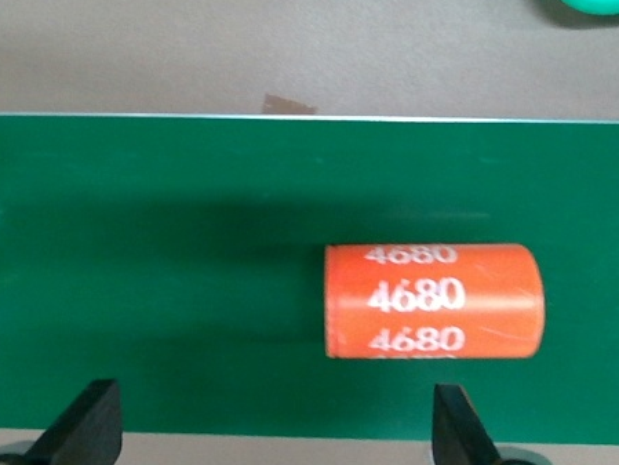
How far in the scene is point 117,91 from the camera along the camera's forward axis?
0.297 meters

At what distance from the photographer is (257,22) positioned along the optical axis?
286 millimetres

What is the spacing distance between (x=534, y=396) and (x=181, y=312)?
164 mm

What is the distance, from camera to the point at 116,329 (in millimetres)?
245

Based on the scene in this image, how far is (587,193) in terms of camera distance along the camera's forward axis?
22.5cm

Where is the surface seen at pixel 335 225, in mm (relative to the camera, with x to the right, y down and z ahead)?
(11, -3, 232)

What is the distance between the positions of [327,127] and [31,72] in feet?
0.612

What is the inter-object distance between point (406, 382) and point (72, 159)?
178mm

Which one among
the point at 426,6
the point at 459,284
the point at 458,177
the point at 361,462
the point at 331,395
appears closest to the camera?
the point at 459,284

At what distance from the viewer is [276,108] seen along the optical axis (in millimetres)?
295

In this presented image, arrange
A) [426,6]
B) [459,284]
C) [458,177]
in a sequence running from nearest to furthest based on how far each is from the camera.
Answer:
[459,284], [458,177], [426,6]

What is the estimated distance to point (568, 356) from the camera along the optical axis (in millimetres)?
239

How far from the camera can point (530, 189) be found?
0.226 metres

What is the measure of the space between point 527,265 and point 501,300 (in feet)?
0.062

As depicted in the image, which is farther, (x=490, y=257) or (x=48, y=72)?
(x=48, y=72)

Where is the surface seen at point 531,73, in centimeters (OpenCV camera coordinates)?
(12.1, -8.7, 28.4)

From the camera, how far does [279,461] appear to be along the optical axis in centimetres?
34.1

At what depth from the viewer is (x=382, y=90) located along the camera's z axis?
11.41 inches

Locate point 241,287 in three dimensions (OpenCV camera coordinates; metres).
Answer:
(-0.030, 0.024, 0.239)

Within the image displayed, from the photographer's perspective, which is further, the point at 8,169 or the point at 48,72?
the point at 48,72

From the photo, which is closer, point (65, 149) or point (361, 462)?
point (65, 149)

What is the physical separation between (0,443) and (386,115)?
0.318 meters

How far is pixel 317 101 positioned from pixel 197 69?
69mm
